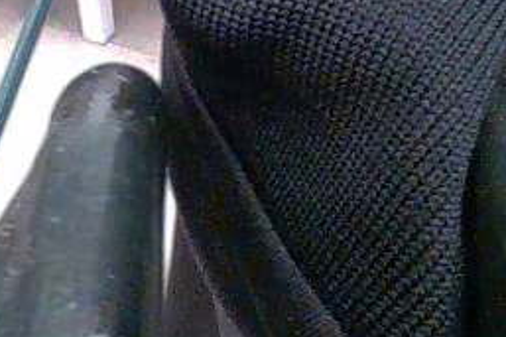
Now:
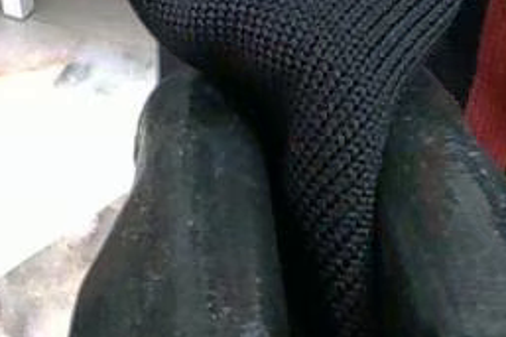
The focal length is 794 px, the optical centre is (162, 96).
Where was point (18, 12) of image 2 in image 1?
[98, 37]
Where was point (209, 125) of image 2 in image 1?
on the gripper
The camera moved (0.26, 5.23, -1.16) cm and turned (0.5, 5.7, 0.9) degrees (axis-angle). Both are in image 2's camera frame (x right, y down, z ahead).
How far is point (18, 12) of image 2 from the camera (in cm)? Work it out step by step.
In image 1: (98, 37)
Lens distortion: small
With the camera's turn undone = (98, 37) rotated by (-0.5, -5.7, -0.9) degrees = (17, 45)
Parallax in y = 45 - 12 = 33 px
Pixels from centre = 45 - 96 = -51 px
Depth = (focal length * move down - pixels from centre * move ahead) / parallax = (794 * 5.23 - (-51) * (-1.16)) / 33 = (4152.62 - 59.16) / 33 = 4093.46 / 33 = 124.0 cm
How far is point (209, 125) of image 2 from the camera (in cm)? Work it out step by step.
In image 1: it moves with the camera, so can't triangulate
Depth: about 6.9 cm
